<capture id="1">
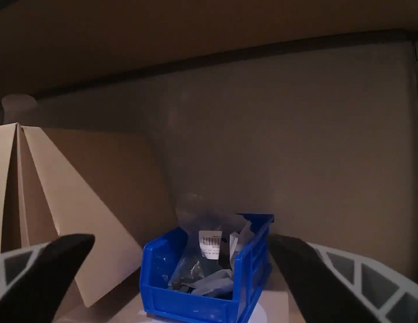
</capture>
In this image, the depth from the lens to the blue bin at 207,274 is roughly 30.2 cm.
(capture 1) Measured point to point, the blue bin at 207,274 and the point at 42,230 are 17.8 cm apart.
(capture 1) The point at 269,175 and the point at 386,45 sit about 25.5 cm from each other.
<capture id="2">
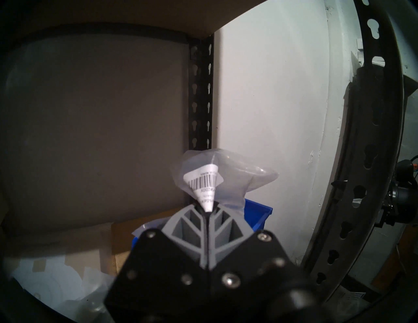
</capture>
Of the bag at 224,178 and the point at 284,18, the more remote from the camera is the point at 284,18.
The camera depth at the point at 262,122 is 47.2 cm.
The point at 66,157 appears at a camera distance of 24.4 cm.
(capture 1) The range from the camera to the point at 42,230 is 25.2 cm.
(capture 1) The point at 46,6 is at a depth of 21.7 cm.
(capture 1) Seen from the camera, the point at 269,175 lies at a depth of 45.3 cm.
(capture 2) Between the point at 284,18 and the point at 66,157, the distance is 67.3 cm.
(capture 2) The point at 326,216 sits 72.5 cm from the camera.
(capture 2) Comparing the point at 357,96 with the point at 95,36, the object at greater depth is the point at 357,96.
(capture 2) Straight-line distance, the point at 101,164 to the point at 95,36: 22.5 cm.
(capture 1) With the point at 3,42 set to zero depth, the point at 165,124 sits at 22.1 cm.
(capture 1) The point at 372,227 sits 41.7 cm from the camera.
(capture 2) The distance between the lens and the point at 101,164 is 28.0 cm.
